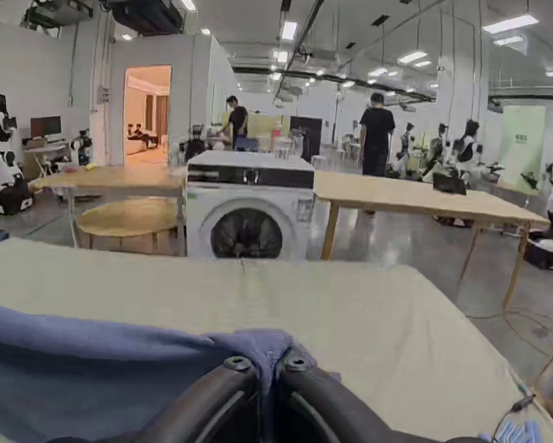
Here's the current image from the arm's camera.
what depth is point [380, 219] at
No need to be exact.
371 cm

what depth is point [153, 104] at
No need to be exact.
574 cm

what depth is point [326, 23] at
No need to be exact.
651 cm

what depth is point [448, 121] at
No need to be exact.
516 cm

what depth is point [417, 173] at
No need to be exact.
538 cm

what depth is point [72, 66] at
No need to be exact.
423 cm

